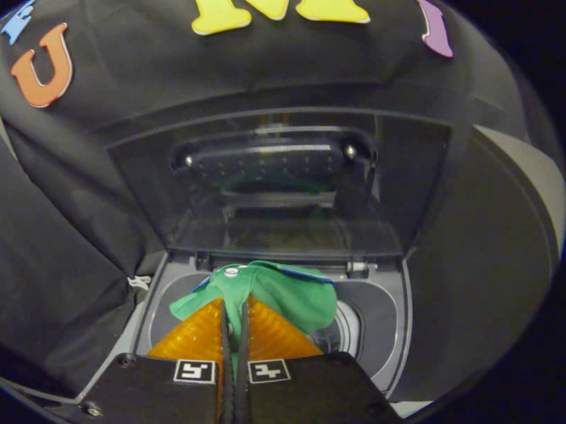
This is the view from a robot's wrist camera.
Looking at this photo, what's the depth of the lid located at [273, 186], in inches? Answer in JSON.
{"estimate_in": 8.7}

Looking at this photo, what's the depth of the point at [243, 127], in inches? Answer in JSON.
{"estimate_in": 7.1}

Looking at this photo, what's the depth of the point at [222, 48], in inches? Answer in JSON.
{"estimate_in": 12.5}

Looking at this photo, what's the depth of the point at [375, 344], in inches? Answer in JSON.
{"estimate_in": 9.9}

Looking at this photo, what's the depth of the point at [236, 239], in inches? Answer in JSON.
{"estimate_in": 11.5}

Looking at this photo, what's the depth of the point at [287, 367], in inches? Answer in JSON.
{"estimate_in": 2.6}

